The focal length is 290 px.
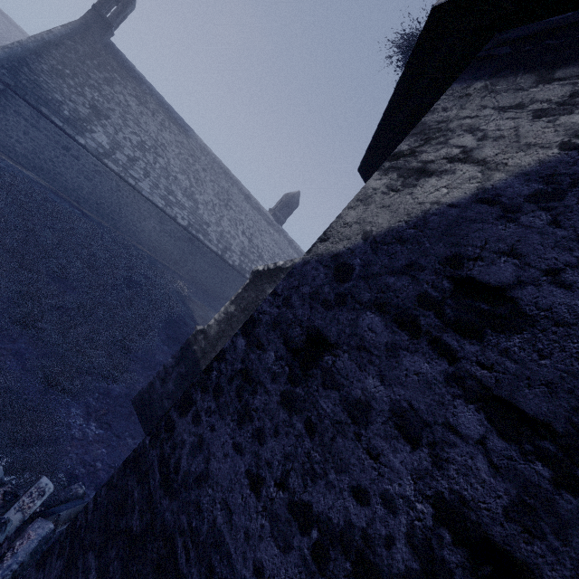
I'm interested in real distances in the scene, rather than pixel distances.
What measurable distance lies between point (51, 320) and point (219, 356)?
578 cm

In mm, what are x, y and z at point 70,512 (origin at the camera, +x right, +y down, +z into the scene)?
(-2712, 2756, 3578)

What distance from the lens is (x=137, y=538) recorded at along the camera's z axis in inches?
84.5

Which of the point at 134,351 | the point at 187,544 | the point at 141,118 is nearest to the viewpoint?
the point at 187,544

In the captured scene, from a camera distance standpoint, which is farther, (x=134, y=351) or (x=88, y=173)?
(x=88, y=173)

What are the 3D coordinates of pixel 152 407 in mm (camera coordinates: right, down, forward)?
(-2904, 2501, 6133)

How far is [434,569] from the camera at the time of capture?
115 cm

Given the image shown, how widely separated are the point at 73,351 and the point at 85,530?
14.7 feet

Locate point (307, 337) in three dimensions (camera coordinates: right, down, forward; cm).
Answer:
(13, 37, 220)

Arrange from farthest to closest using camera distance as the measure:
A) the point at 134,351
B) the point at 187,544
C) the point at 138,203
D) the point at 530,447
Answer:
1. the point at 138,203
2. the point at 134,351
3. the point at 187,544
4. the point at 530,447

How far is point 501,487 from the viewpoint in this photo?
1.17 metres

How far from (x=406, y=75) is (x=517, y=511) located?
424cm

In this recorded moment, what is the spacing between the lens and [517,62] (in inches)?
95.9

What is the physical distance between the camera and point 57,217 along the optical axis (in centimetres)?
1130

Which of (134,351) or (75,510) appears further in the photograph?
(134,351)

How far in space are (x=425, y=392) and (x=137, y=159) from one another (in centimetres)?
2201

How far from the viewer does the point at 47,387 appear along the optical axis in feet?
16.2

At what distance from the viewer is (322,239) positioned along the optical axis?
275 centimetres

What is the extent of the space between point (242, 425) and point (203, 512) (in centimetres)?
58

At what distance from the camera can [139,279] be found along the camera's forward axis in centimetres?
1289

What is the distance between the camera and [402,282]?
196cm

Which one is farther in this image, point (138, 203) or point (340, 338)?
point (138, 203)

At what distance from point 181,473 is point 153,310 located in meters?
9.77
